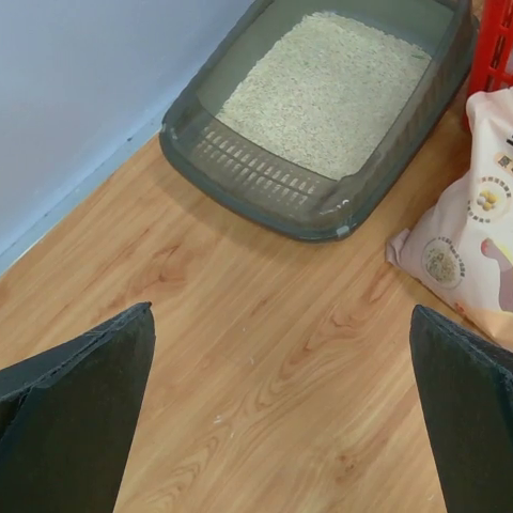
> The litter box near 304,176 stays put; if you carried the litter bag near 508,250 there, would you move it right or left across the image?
Left
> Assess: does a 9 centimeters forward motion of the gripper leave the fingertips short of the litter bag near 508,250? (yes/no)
Yes
